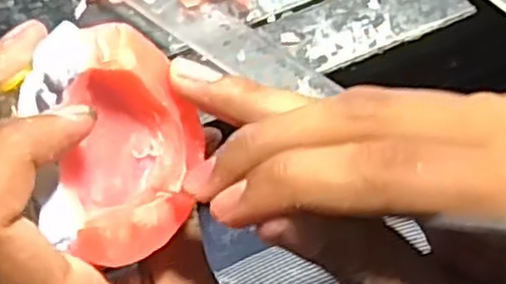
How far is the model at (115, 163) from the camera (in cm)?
22.5
